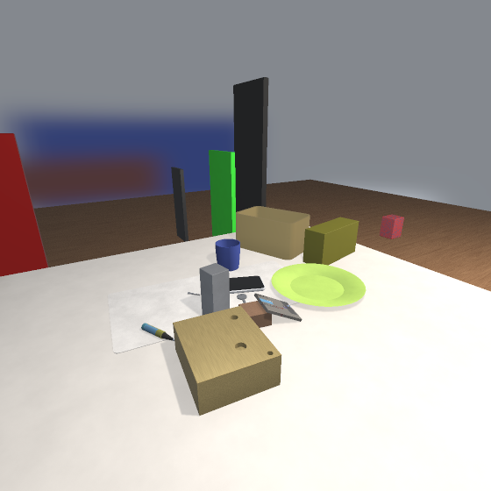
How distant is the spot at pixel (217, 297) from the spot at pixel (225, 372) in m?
0.205 meters

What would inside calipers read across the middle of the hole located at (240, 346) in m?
0.019 meters

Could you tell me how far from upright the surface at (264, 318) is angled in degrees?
1 deg

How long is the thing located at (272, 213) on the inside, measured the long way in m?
0.216 meters

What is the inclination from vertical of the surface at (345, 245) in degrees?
0 deg

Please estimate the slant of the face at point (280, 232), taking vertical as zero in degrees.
0 deg

